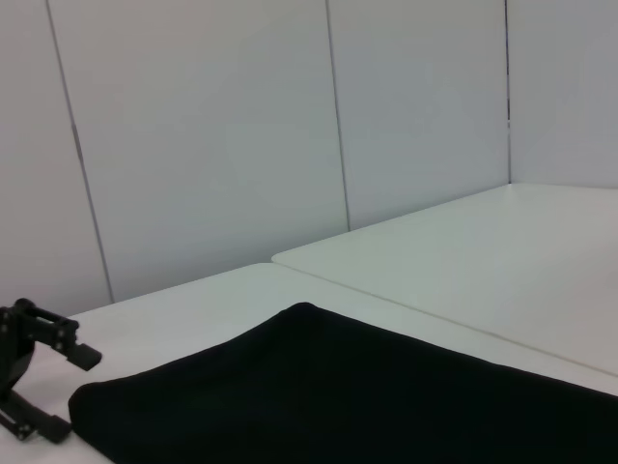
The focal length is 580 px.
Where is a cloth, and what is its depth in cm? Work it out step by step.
Pixel: (319, 386)
Edges: (99, 383), (566, 383)
Size in the image = 566 - 99 = 467 px
Actual size ≈ 37.0 cm
Distance from the camera = focal length × actual size / size in the image = 580 × 37.0 / 467 = 46.0 cm
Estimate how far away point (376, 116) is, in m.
0.982
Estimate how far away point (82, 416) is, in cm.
45.2
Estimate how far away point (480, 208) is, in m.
1.010
